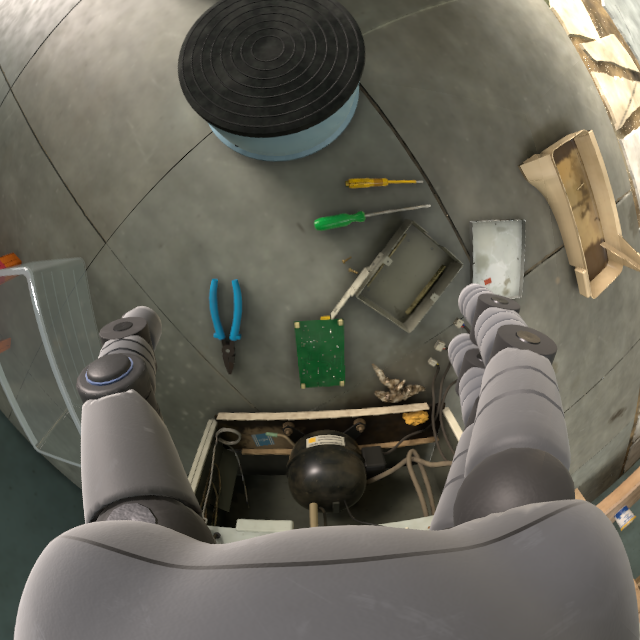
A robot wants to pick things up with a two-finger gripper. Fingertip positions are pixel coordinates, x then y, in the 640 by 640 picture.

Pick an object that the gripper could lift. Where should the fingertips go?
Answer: [[385, 172], [385, 193]]

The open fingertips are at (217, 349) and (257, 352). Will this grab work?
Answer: No

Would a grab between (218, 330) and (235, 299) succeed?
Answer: No

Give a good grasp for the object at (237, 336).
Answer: [[209, 326], [246, 330]]

